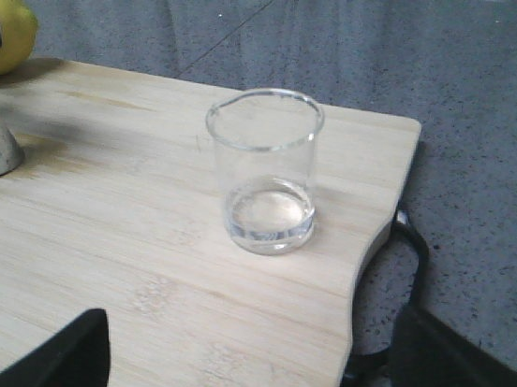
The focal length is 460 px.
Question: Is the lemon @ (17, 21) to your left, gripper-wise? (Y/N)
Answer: Y

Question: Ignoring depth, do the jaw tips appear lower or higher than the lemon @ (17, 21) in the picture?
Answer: lower

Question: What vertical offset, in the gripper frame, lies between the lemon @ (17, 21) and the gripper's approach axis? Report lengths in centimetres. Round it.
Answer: 8 cm up

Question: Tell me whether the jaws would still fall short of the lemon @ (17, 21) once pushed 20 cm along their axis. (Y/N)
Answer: Y

